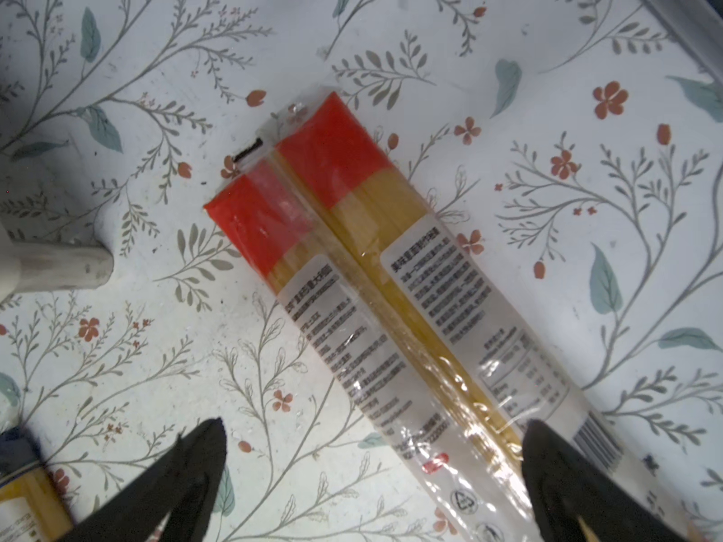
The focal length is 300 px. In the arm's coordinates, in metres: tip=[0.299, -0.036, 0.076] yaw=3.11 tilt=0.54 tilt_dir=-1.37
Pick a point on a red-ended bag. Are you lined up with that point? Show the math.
Red-ended bag: pixel (378, 262)
Where the gripper would land: (382, 393)
Gap right in the picture ≈ -0.001 m
Gap up in the picture ≈ 0.054 m
Picture right, in the arm's axes = (cos(yaw), sin(yaw)) = (cos(3.11), sin(3.11)) = (-1.000, 0.032)
Picture up, in the arm's axes = (-sin(yaw), cos(yaw)) = (-0.032, -1.000)
Move = gap right · picture right + gap up · picture up = -0.001 · (-1.000, 0.032) + 0.054 · (-0.032, -1.000) = (-0.001, -0.054) m
Goal = tip + move = (0.299, -0.036) + (-0.001, -0.054) = (0.298, -0.090) m
Distance to move = √((-0.001)² + (-0.054)²) = 0.054 m
Lined up (within 0.02 m)? 0.054 ≥ 0.02, so no
